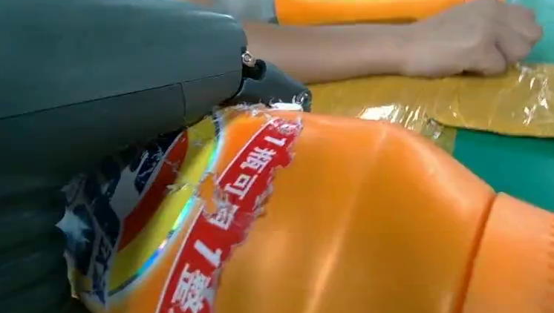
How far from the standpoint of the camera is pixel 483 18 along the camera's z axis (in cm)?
27.9

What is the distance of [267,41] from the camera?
321 millimetres

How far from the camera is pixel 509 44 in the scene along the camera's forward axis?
0.913 ft

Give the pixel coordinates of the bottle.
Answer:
(350, 229)

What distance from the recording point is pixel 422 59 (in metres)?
0.296

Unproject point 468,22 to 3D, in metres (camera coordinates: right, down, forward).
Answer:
(0.173, -0.121, 0.284)

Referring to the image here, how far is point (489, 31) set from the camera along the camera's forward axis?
275 mm

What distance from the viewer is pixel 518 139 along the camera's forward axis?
22.6cm

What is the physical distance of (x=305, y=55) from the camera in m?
0.317

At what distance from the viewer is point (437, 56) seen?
29.0 centimetres

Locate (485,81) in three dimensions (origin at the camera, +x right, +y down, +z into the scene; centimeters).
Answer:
(19.3, -7.0, 29.1)
